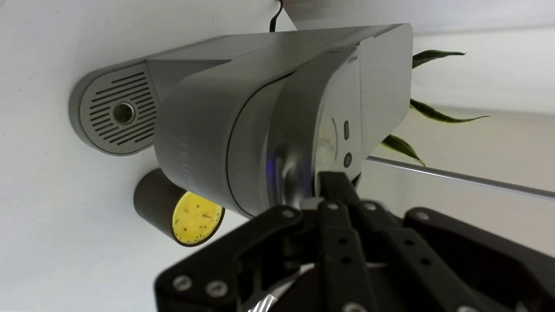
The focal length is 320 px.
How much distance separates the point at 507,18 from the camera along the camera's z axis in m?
0.666

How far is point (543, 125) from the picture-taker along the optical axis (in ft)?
2.971

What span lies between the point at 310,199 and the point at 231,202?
76 millimetres

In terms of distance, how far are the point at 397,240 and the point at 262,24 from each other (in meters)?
0.561

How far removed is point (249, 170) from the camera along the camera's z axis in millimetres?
197

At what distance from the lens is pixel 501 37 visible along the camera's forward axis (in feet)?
2.350

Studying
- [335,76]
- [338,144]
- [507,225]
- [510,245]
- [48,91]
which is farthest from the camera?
[507,225]

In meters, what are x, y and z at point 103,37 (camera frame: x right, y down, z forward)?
(-0.212, -0.147, 0.388)

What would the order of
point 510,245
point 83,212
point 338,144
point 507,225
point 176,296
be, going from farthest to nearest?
point 507,225, point 83,212, point 338,144, point 510,245, point 176,296

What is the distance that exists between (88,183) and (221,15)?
0.322 metres

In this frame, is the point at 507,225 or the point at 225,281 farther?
the point at 507,225

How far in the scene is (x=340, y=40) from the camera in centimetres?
30.1

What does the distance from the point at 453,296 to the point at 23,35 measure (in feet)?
1.405

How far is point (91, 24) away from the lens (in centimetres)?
37.6

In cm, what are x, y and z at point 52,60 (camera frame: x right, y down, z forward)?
(-25.0, -10.7, 35.4)

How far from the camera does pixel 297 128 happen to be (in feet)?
0.596

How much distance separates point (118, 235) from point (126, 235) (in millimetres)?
12

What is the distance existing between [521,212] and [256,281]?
3.334 feet

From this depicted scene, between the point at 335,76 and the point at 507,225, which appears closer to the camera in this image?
the point at 335,76

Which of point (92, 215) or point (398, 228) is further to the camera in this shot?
point (92, 215)

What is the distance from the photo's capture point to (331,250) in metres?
0.093

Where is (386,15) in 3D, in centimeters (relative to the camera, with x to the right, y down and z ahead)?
(27.4, -35.5, 79.7)

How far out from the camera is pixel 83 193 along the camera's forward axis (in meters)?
0.404
